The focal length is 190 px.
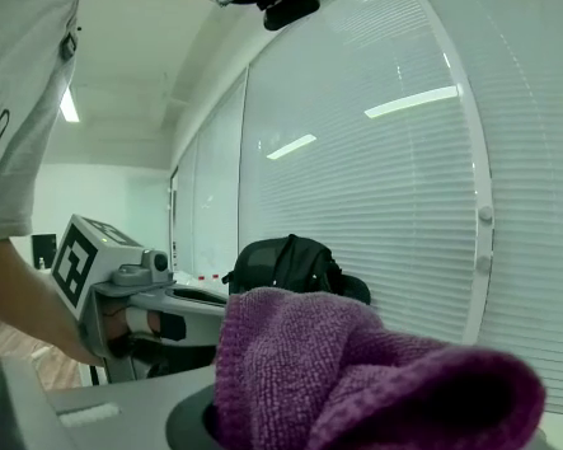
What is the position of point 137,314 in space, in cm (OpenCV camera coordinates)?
(-11.0, 6.3, 11.6)

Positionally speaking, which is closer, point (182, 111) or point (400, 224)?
point (400, 224)

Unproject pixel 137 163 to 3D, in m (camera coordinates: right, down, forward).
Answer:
(-2.946, -1.359, 3.494)

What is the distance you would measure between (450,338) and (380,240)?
1.084ft

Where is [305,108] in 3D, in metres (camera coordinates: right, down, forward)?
(0.100, -0.517, 0.803)

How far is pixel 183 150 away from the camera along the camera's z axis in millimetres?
2780

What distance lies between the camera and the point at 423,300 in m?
0.400

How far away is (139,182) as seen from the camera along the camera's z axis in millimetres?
3515

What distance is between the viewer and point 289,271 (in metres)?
0.545

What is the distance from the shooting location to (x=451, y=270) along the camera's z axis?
0.359 m

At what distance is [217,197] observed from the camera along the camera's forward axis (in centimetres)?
150.1

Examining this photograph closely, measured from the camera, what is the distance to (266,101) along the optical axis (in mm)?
1058

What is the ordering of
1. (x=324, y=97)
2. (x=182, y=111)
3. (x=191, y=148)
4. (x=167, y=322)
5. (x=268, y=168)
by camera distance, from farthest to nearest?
(x=182, y=111) → (x=191, y=148) → (x=268, y=168) → (x=324, y=97) → (x=167, y=322)

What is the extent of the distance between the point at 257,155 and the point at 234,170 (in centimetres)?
28.3

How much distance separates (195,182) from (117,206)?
250.8cm

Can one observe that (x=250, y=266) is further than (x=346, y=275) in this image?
Yes

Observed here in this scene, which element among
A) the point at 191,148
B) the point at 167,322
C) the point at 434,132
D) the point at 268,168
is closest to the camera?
the point at 167,322

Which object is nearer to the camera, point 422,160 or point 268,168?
point 422,160

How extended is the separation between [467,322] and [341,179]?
560mm

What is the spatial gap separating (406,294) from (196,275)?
2.031 meters

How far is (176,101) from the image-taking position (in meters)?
2.785

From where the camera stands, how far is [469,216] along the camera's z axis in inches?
13.40

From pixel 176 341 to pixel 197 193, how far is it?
6.885 feet
